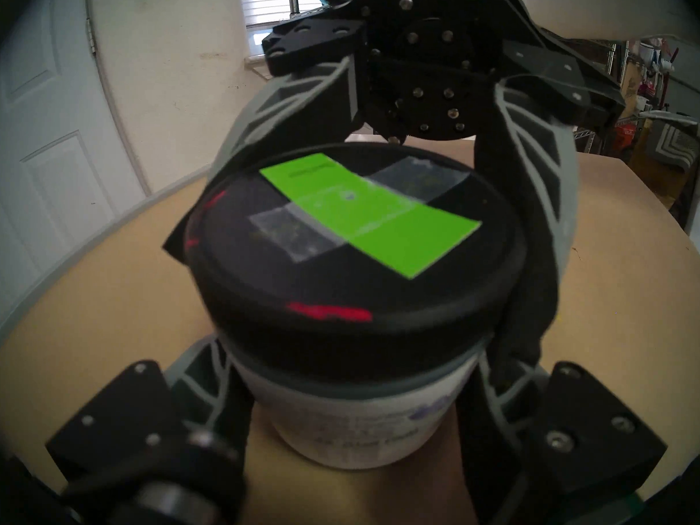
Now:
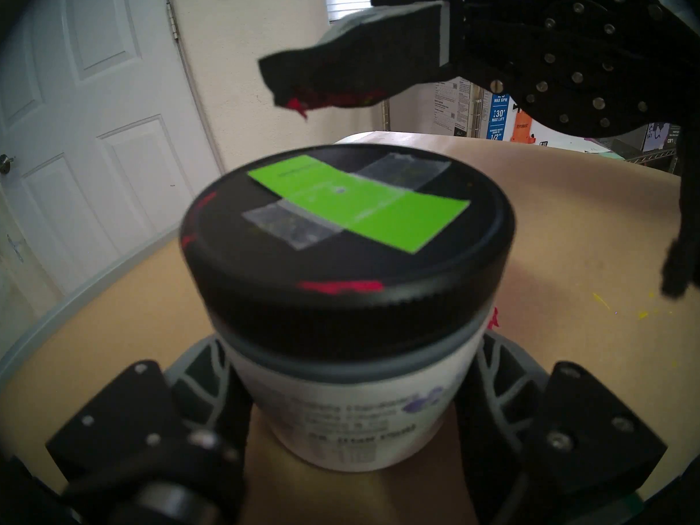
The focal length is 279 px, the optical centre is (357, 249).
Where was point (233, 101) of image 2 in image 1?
[151, 111]
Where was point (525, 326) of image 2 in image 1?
hidden
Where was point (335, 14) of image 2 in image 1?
[253, 18]
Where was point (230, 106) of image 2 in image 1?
[148, 116]
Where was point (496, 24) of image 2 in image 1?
moved
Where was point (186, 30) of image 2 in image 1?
[104, 43]
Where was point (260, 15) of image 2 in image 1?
[177, 23]
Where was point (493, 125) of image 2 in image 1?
hidden
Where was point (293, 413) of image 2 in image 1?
on the gripper
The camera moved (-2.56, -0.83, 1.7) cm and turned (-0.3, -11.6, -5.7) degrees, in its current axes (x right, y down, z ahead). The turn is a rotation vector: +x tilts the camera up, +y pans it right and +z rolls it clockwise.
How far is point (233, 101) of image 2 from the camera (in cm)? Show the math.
Same point in image 1: (151, 111)
Lens distortion: too large to triangulate
Estimated depth ≈ 75.9 cm
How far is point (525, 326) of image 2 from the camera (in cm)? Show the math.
Same point in image 1: hidden, so can't triangulate
Estimated depth ≈ 12.0 cm
